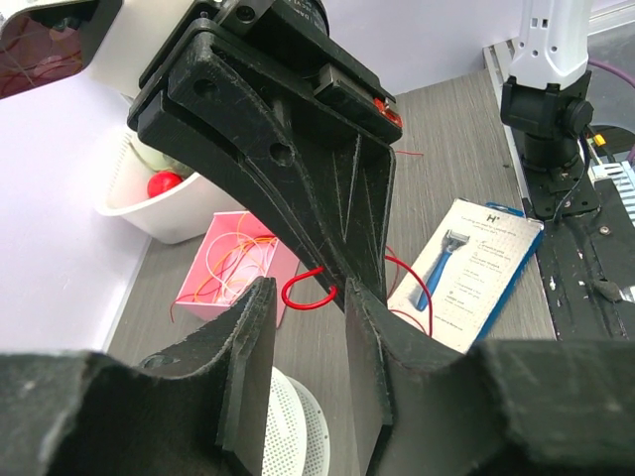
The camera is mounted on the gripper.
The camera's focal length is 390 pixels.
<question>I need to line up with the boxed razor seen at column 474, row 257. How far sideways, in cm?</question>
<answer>19.4 centimeters right</answer>
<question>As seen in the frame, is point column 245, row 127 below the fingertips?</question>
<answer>no</answer>
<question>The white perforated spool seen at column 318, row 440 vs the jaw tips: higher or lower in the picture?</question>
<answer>lower</answer>
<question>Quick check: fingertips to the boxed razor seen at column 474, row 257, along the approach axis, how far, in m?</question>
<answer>0.201 meters</answer>
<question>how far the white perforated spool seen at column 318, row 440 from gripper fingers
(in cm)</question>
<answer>37.8 centimeters</answer>
